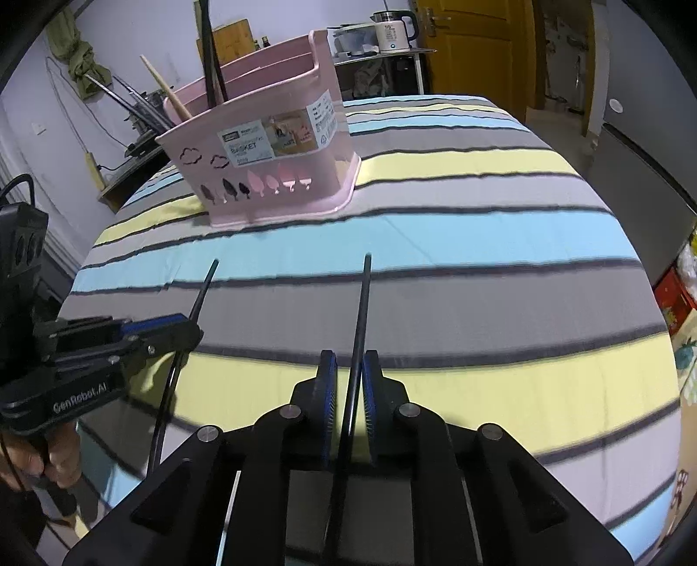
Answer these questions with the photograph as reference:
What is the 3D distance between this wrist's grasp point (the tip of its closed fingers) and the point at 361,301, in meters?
0.037

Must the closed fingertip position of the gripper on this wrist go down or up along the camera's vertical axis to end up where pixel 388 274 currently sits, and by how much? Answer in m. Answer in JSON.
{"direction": "up", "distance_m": 0.047}

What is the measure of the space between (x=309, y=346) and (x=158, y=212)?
1.075ft

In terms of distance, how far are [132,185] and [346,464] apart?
1668 millimetres

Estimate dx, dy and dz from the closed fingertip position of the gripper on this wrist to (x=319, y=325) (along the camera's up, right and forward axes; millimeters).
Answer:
(19, -16, 17)

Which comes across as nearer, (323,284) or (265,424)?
(265,424)

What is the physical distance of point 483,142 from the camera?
0.221 meters

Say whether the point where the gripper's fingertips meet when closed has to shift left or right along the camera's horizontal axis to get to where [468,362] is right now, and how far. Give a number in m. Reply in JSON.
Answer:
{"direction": "right", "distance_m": 0.056}

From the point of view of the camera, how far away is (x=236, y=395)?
0.434ft

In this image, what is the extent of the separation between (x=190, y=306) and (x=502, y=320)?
0.678 ft

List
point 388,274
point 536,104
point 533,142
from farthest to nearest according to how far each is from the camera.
point 536,104, point 533,142, point 388,274

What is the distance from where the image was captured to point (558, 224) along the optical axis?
0.453 feet

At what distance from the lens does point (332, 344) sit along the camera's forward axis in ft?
0.453

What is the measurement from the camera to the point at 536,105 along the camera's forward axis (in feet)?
6.197

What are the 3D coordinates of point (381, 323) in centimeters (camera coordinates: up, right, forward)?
(-1.6, 1.8, 13.8)

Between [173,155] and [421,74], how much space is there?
136.3 centimetres

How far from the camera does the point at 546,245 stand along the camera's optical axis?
0.438 ft

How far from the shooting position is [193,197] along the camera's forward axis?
29.3 centimetres

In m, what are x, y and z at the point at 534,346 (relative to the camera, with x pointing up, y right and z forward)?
(-0.027, 0.093, 0.107)

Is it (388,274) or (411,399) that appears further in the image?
(388,274)

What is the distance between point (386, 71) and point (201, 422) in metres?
1.764

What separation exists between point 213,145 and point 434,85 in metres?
1.504

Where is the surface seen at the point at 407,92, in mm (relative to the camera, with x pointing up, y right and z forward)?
(1188, 358, 1236)

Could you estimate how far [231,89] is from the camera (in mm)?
158

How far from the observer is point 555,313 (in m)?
0.111

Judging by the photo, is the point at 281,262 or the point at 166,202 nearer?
the point at 281,262

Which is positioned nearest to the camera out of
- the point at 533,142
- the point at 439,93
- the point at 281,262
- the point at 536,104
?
the point at 281,262
